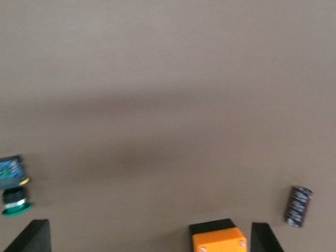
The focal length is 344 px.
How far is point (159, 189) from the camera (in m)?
0.529
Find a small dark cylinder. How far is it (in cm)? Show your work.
Pixel: (297, 206)
Edge pixels: (291, 226), (303, 187)
Apparent size = √((303 − 291)² + (226 − 187)²) = 41 px
Actual size ≈ 6.7 cm
Distance = focal length × actual size ÷ apparent size = 344 × 6.7 ÷ 41 = 56.2 cm
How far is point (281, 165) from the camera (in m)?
0.560
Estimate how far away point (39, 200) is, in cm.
49.8
